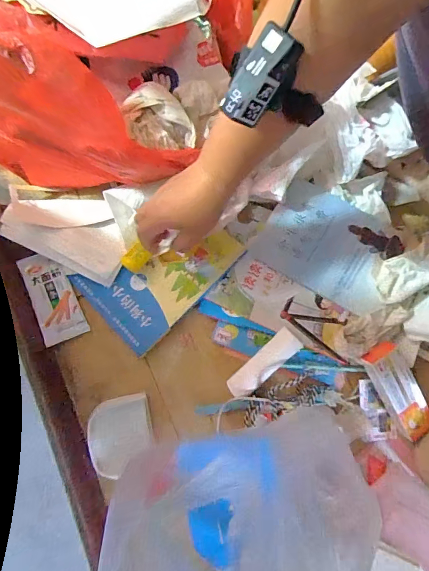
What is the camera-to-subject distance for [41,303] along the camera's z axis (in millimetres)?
555

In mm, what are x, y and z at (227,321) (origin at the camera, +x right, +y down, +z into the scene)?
(19, 54, 559)

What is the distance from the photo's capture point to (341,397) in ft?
1.760

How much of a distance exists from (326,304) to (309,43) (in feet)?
1.108

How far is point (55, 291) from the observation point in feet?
1.834

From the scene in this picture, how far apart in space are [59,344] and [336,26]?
50.0cm

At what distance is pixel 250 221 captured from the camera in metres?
0.576

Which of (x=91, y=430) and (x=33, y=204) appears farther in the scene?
(x=33, y=204)

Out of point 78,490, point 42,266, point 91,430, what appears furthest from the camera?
point 42,266

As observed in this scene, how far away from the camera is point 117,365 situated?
563 millimetres

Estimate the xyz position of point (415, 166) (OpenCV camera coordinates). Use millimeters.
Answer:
(293, -174, 548)

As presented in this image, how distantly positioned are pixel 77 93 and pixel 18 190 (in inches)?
9.01

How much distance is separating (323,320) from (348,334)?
3.9 centimetres

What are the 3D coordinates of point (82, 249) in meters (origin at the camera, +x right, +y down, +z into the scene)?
(-0.194, -0.053, 0.554)

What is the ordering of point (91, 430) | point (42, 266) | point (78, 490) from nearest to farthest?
point (78, 490)
point (91, 430)
point (42, 266)

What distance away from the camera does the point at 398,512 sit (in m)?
0.451

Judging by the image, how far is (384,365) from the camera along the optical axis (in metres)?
0.491

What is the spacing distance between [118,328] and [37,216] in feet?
0.667

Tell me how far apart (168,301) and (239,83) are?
1.084 ft

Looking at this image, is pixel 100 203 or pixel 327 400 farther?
pixel 100 203

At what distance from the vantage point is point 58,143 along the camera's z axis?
0.463 metres

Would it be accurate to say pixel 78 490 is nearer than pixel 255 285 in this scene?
Yes

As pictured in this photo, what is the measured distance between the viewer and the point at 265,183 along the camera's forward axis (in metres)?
0.537
